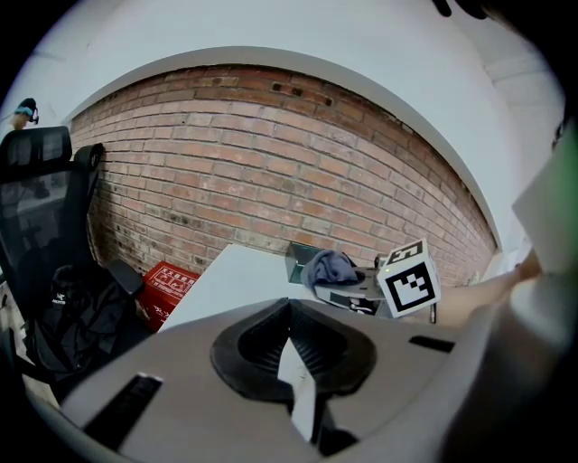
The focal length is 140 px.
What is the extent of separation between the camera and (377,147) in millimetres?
431

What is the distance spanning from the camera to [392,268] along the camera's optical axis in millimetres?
138

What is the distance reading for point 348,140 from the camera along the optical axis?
425mm

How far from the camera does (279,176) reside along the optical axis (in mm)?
465

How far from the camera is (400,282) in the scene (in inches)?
5.02

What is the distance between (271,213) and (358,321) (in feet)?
1.530

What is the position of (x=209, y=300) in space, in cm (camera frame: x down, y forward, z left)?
(15.9, 26.8, 18.2)

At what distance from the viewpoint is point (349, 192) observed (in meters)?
0.487

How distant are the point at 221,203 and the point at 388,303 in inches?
21.83

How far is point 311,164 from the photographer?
454 millimetres

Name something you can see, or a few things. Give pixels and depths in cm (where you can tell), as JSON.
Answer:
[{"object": "black office chair", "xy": [41, 181]}, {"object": "telephone", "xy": [348, 297], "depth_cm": 18.7}, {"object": "brick wall", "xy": [271, 164], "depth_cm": 45.0}]

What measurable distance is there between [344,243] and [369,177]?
11.31 inches

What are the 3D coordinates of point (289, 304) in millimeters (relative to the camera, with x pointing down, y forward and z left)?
(57, 100, -1)

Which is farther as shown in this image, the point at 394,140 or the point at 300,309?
the point at 394,140

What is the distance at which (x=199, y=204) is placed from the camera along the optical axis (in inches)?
19.15

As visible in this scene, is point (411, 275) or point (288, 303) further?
point (411, 275)

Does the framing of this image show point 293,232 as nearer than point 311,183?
No

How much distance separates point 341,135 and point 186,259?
2.802ft
